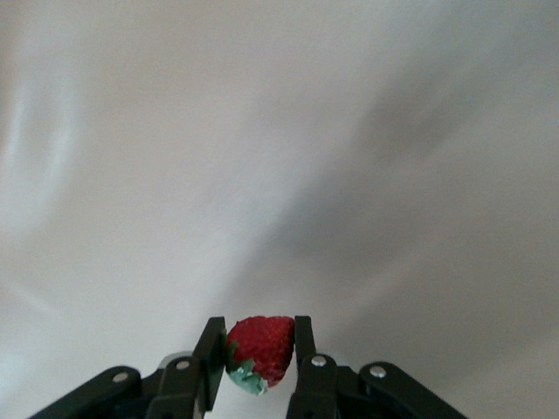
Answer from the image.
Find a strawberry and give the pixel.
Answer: <260, 349>
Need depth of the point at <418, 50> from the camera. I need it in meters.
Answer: 0.202 m
